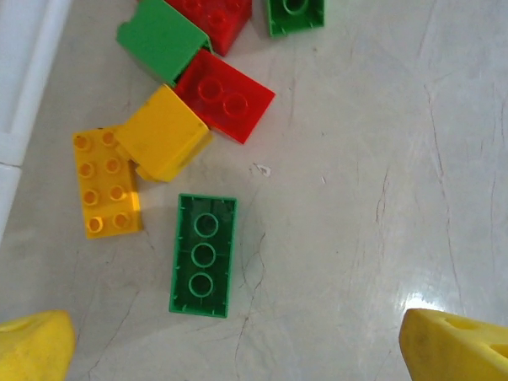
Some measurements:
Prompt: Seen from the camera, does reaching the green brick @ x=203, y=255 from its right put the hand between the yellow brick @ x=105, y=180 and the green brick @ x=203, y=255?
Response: no

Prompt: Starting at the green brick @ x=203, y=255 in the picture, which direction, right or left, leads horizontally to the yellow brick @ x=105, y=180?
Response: left

